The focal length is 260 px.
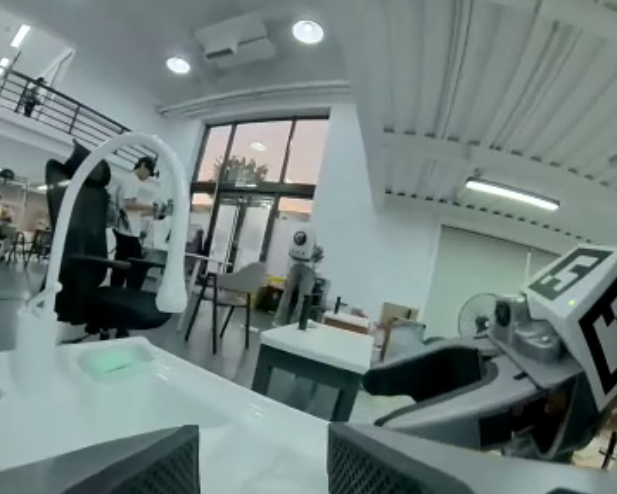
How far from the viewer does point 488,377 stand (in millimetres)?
139

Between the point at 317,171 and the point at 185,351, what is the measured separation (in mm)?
4788

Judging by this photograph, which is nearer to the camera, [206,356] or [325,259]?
[206,356]

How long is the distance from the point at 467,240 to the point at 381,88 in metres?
3.382

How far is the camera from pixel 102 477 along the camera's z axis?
0.042 m

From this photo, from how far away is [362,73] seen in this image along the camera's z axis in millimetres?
1964

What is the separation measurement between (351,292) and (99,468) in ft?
15.905

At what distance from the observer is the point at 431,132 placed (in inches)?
111.91

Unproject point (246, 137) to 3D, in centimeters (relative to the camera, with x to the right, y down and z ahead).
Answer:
(-147.8, -279.0, 637.2)

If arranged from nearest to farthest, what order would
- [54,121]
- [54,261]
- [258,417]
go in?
[54,261]
[258,417]
[54,121]

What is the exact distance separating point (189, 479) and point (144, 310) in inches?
40.46

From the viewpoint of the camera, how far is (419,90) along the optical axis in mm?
2262

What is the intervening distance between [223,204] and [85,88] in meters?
4.104

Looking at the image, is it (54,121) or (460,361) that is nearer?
(460,361)

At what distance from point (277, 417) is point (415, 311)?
15.010ft

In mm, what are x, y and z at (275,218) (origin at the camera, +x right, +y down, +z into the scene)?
(-707, -637, 5769)

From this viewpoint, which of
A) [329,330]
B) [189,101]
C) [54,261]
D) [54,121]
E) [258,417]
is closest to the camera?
[54,261]

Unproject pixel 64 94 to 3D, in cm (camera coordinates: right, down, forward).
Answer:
(-464.3, -340.8, 371.1)

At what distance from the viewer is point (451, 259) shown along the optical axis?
175.80 inches

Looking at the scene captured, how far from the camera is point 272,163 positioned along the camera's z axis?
604.3 cm

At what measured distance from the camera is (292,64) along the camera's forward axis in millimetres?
5319

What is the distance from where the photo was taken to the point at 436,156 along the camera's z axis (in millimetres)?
2964
